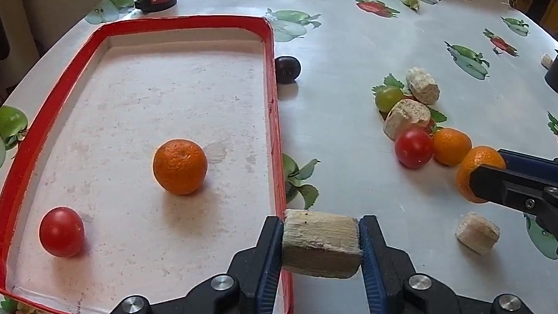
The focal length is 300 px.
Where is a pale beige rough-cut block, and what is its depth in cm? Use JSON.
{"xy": [319, 242], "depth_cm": 10.6}
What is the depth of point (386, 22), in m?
0.42
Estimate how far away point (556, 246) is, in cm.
21.0
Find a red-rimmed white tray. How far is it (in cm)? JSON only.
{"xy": [144, 82], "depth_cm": 25.4}
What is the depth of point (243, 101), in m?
0.26
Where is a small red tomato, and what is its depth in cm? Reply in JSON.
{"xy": [412, 144], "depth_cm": 22.8}
